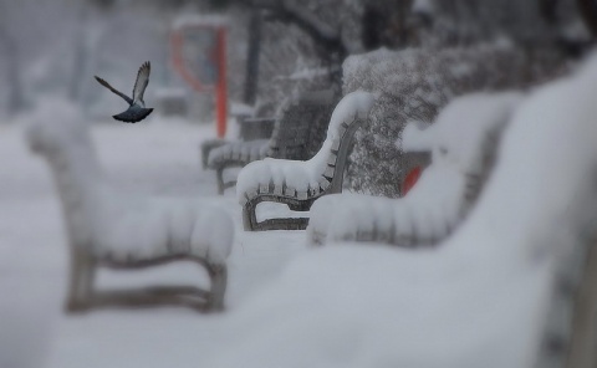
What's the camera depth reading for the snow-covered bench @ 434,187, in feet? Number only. 16.3
